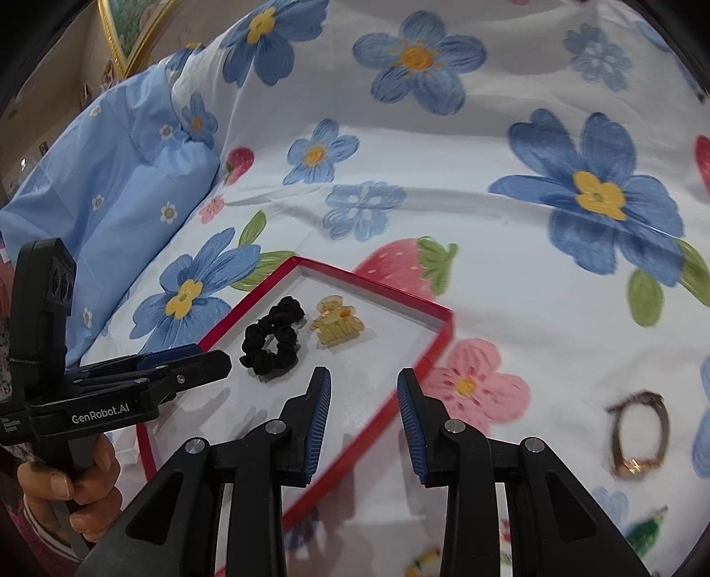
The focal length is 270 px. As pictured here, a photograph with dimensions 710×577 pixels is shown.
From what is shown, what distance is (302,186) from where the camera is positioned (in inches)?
15.15

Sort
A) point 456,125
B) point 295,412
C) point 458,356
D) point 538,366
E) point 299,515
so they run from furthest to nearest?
1. point 456,125
2. point 458,356
3. point 538,366
4. point 299,515
5. point 295,412

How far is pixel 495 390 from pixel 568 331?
0.248 feet

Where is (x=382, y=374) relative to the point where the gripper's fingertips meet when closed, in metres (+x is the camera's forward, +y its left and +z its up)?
(0.075, -0.016, -0.017)

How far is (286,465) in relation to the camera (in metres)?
0.065

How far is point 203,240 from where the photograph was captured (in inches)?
17.83

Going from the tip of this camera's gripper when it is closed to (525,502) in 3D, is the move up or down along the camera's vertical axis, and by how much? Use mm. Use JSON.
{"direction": "down", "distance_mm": 17}

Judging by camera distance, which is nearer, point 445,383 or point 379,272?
point 445,383

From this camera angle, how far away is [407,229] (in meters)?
0.293

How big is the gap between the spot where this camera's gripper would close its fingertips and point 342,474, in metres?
0.078

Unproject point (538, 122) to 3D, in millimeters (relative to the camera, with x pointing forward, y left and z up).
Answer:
(240, -233, 238)

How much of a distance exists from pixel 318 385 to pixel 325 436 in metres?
0.098

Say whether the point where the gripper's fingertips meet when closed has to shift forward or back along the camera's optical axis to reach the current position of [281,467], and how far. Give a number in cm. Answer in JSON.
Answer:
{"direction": "back", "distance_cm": 6.5}

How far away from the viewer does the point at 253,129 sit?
1.455 ft

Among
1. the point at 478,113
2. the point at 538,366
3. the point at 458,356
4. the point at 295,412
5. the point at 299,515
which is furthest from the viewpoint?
the point at 478,113

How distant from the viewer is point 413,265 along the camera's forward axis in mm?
259

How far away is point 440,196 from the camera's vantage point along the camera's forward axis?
0.923 feet

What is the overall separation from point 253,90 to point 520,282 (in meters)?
0.540

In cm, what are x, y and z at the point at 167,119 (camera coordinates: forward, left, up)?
(49.9, 55.6, 53.4)

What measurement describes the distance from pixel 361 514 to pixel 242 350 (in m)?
0.199

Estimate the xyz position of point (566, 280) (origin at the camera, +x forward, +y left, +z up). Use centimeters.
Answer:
(18.6, -17.8, 2.1)

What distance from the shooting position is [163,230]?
0.488 m

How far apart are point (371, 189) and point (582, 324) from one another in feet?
0.916

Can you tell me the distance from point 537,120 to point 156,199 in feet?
2.412

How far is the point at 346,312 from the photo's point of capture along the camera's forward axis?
0.225 metres

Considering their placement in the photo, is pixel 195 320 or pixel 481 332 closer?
pixel 481 332

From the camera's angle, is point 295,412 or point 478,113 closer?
point 295,412
